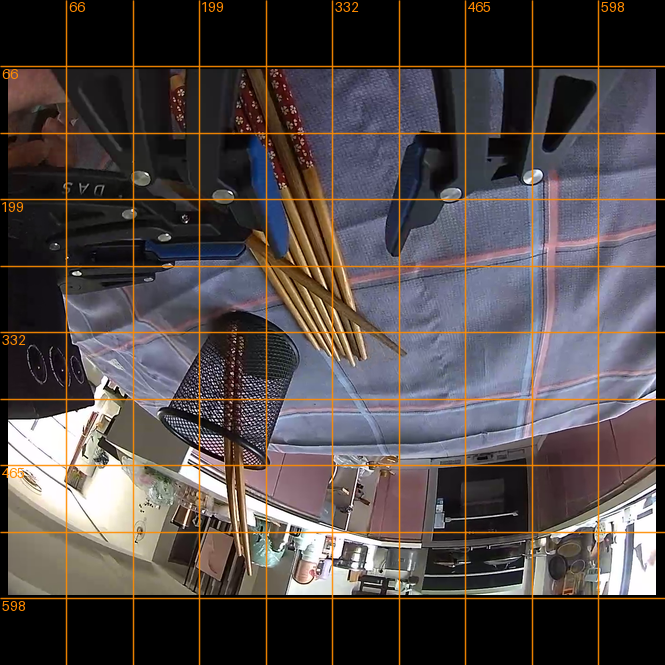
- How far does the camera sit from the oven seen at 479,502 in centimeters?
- 170.2 cm
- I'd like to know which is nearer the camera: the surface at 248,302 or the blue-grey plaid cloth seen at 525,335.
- The blue-grey plaid cloth seen at 525,335
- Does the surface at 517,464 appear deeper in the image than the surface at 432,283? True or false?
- True
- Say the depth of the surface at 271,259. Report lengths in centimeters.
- 16.9 cm
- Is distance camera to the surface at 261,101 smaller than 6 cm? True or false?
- False
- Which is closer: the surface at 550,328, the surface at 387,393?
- The surface at 550,328
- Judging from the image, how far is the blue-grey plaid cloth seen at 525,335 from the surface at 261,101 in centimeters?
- 21.6 cm
